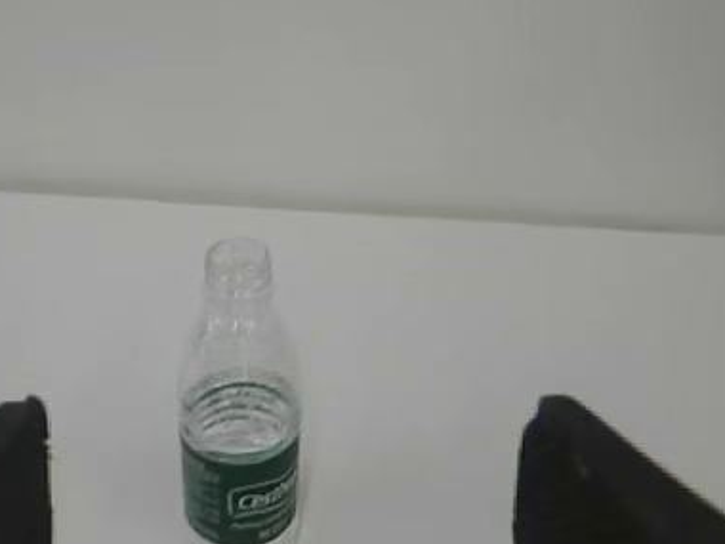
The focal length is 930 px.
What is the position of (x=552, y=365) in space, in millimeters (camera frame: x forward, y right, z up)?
(630, 123, -61)

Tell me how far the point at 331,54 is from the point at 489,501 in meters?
0.359

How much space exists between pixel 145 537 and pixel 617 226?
47.8 centimetres

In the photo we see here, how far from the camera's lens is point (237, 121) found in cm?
75.0

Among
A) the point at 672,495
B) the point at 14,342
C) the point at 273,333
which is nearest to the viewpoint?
the point at 672,495

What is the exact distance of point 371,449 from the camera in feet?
1.827

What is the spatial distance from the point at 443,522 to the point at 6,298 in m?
0.349

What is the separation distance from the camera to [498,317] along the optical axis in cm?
66.8

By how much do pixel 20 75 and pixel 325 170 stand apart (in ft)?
0.852

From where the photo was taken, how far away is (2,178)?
2.597 ft

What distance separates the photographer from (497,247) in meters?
0.746

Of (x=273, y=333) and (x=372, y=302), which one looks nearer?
(x=273, y=333)

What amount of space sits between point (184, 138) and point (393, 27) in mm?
196

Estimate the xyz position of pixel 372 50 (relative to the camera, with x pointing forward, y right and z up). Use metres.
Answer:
(0.712, 0.008, 0.169)

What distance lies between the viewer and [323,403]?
587mm

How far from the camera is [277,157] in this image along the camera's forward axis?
0.769 metres

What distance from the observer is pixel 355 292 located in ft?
2.252

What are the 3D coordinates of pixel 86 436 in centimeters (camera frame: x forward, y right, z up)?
(55.1, -16.4, -9.8)

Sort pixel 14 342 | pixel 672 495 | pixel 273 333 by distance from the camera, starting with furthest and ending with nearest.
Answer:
pixel 14 342 → pixel 273 333 → pixel 672 495

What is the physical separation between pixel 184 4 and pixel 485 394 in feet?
1.188

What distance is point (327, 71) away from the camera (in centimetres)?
72.2

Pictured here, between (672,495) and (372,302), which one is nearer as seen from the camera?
(672,495)
